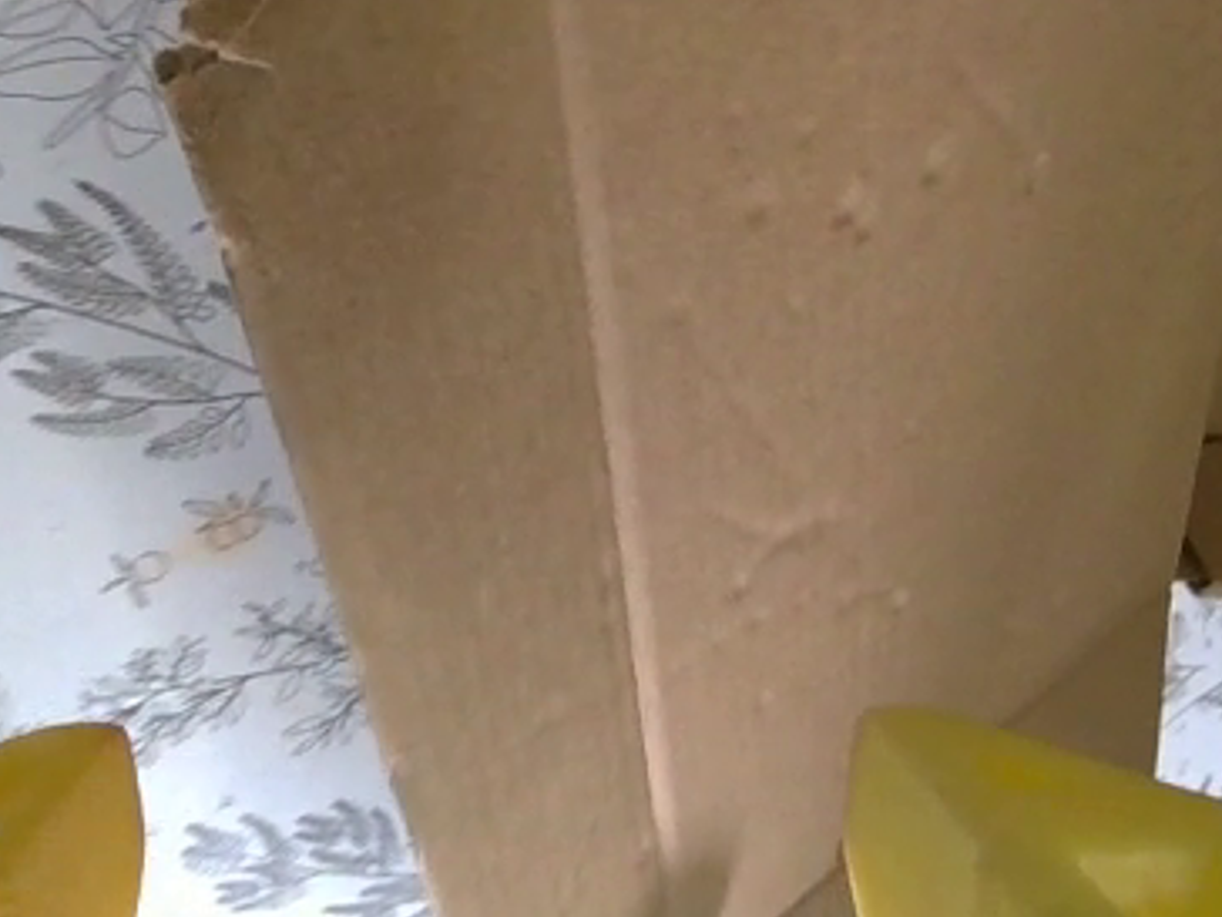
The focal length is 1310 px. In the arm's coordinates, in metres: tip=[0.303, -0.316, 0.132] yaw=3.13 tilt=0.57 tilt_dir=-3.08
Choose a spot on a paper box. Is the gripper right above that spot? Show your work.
Paper box: at (723, 179)
Where the gripper would land: (52, 279)
Gap right in the image ~ 0.058 m
Gap up in the image ~ 0.023 m
Image right, in the arm's axes = (cos(yaw), sin(yaw)) = (cos(3.13), sin(3.13)) = (-1.000, 0.012)
Image up, in the arm's axes = (-sin(yaw), cos(yaw)) = (-0.012, -1.000)
Move = gap right * image right + gap up * image up = 0.058 * (-1.000, 0.012) + 0.023 * (-0.012, -1.000) = (-0.058, -0.022) m
New position = tip + move = (0.303, -0.316) + (-0.058, -0.022) = (0.245, -0.338) m
Length of the move = sqrt((-0.058)**2 + (-0.022)**2) = 0.062 m
Lined up (within 0.02 m)? 0.062 >= 0.02, so no
